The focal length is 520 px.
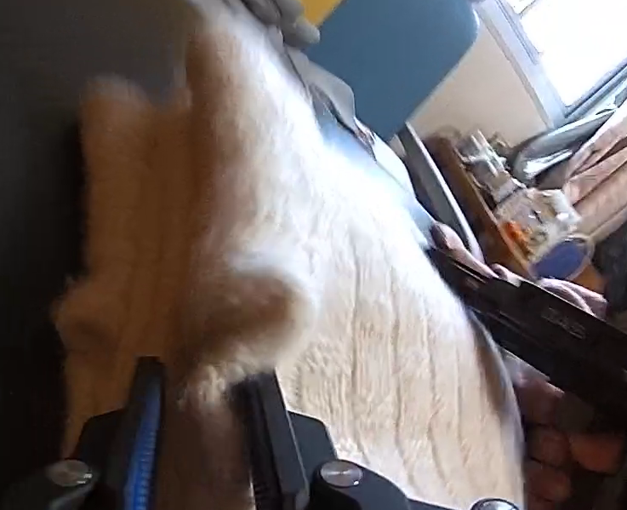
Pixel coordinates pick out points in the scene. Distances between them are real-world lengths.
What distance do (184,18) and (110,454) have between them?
0.44 m

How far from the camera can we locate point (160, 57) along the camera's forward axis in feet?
1.09

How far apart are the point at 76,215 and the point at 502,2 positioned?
5.781 feet

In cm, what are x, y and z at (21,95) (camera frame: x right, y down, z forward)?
(-12.4, -7.0, 19.1)

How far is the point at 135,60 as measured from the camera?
0.981ft

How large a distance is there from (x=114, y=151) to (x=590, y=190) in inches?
81.43

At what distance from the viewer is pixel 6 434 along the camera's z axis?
0.361 ft

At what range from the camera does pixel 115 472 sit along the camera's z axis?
74 mm

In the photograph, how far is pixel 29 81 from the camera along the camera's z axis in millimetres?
200

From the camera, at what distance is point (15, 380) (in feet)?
0.40

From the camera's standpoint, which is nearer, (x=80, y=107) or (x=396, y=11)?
(x=80, y=107)

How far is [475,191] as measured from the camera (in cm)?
153.5

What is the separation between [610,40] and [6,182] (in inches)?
89.74

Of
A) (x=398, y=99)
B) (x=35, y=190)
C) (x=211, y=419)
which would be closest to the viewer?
(x=211, y=419)

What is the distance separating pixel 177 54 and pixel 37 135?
0.20 meters

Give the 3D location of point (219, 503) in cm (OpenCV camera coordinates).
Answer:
(-1.7, 5.1, 9.6)

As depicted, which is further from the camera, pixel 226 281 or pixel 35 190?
pixel 35 190

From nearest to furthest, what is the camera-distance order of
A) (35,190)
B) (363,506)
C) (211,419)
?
1. (363,506)
2. (211,419)
3. (35,190)

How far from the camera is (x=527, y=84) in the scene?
1.76 meters

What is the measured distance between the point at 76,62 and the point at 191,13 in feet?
0.84

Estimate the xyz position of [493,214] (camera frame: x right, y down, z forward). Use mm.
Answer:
(551, -114, 1513)

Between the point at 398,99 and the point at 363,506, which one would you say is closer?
the point at 363,506

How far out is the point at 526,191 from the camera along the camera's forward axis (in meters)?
1.64
